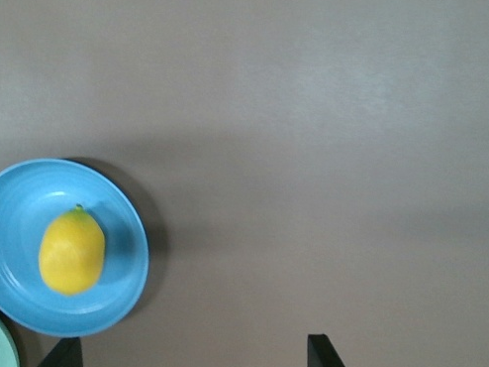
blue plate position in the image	(10, 215)
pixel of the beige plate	Beige plate not visible
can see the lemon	Yes
